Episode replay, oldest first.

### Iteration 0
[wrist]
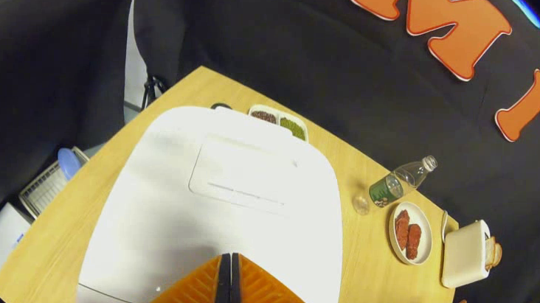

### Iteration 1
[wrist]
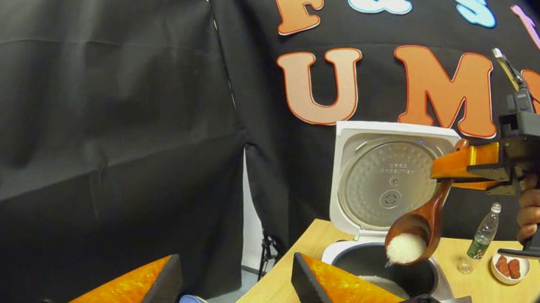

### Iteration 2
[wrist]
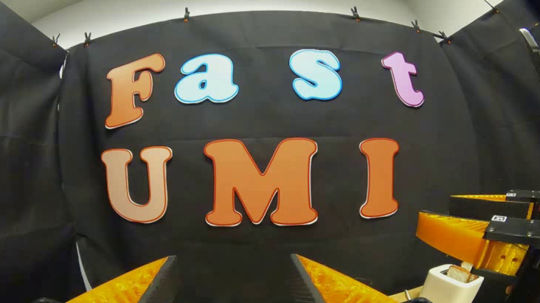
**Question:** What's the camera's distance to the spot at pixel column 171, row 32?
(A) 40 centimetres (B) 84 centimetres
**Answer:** B

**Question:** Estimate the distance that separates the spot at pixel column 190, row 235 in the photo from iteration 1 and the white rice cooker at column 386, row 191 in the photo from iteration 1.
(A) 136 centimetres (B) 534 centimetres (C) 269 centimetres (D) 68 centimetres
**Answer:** D

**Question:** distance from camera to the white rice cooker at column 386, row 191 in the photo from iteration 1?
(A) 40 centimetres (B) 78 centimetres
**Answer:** A

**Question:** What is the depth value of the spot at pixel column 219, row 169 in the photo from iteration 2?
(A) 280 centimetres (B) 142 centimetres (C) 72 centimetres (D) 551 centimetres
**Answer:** C

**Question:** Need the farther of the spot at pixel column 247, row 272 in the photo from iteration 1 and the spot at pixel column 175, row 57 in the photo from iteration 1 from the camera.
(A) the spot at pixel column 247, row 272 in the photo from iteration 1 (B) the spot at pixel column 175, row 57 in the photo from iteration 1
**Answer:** A

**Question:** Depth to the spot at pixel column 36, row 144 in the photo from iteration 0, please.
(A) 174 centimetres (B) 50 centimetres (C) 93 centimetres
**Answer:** B

